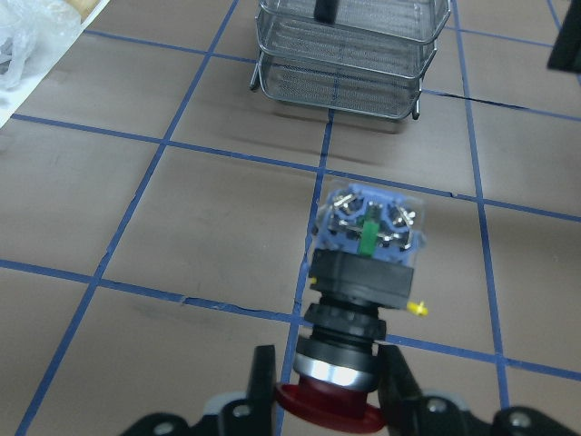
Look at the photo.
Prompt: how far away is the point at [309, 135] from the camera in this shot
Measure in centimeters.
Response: 66.9 centimeters

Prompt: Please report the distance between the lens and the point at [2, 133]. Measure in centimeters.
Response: 61.4 centimeters

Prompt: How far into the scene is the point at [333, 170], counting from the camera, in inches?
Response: 24.9 inches

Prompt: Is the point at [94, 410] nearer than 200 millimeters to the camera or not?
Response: no

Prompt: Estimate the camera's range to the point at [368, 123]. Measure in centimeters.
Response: 69.9 centimeters

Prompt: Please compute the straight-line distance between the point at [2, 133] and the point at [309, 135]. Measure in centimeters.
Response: 45.5 centimeters

